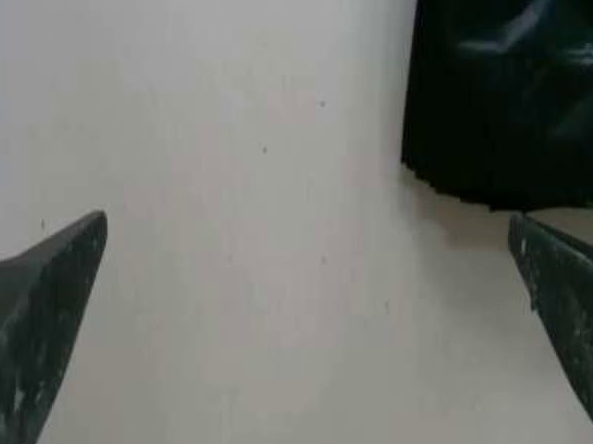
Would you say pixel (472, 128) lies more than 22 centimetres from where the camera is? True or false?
True
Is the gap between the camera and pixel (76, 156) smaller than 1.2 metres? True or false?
True
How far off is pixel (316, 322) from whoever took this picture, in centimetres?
It's roughly 55.4 centimetres from the lens.
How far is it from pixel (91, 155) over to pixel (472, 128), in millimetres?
Roughly 383 millimetres in a straight line.
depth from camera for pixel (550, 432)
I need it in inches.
Estimated at 23.2 inches.
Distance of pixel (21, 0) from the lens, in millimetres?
Looks like 471 millimetres.
